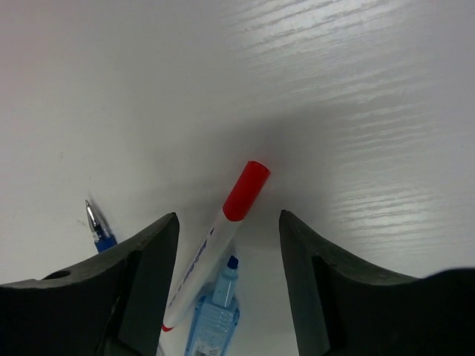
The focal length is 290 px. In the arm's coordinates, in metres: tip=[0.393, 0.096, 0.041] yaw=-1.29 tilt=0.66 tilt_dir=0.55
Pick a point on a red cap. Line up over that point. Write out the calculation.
Red cap: at (246, 191)
Spot straight below the gripper: (230, 215)
Error right in the picture ≈ 0.009 m
Error up in the picture ≈ 0.013 m
Picture right, in the arm's axes = (cos(yaw), sin(yaw)) = (cos(-1.29), sin(-1.29)) = (0.277, -0.961)
Picture up, in the arm's axes = (-sin(yaw), cos(yaw)) = (0.961, 0.277)
Move = error right × picture right + error up × picture up = 0.009 × (0.277, -0.961) + 0.013 × (0.961, 0.277) = (0.015, -0.005) m
Goal = tip + move = (0.393, 0.096) + (0.015, -0.005) = (0.408, 0.091) m
Length of the move = √(0.015² + (-0.005)²) = 0.016 m
Lined up before the move (within 0.02 m)? 0.016 < 0.02, so yes
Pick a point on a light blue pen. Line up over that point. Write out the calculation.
Light blue pen: at (215, 315)
Spot straight below the gripper: (230, 215)
Error right in the picture ≈ -0.012 m
Error up in the picture ≈ -0.065 m
Picture right, in the arm's axes = (cos(yaw), sin(yaw)) = (cos(-1.29), sin(-1.29)) = (0.277, -0.961)
Picture up, in the arm's axes = (-sin(yaw), cos(yaw)) = (0.961, 0.277)
Move = error right × picture right + error up × picture up = -0.012 × (0.277, -0.961) + (-0.065) × (0.961, 0.277) = (-0.066, -0.006) m
Goal = tip + move = (0.393, 0.096) + (-0.066, -0.006) = (0.327, 0.090) m
Length of the move = √((-0.066)² + (-0.006)²) = 0.066 m
Lined up before the move (within 0.02 m)? 0.066 ≥ 0.02, so no
